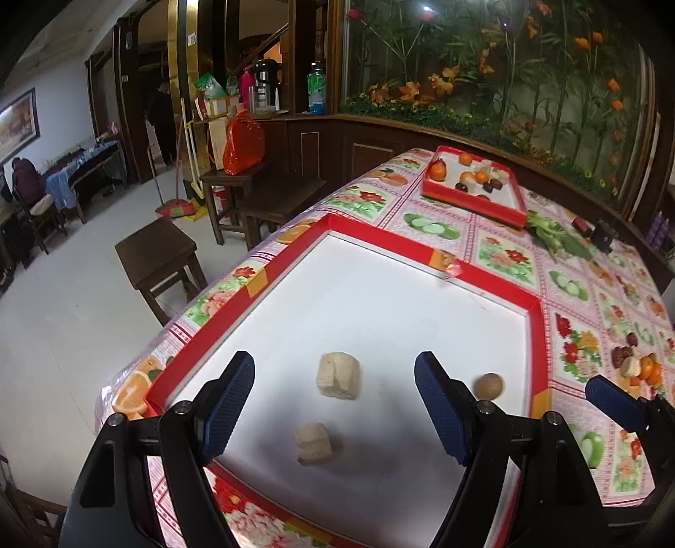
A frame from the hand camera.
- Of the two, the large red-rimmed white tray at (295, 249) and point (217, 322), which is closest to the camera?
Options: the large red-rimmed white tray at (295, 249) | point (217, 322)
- point (217, 322)
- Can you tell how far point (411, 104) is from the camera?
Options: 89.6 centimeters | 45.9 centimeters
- 89.6 centimeters
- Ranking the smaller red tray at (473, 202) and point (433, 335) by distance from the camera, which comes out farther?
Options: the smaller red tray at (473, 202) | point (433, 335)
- the smaller red tray at (473, 202)
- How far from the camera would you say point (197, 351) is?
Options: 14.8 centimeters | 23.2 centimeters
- 14.8 centimeters
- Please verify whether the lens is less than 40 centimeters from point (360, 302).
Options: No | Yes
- Yes
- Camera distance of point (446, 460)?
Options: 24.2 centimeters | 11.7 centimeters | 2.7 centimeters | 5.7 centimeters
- 11.7 centimeters
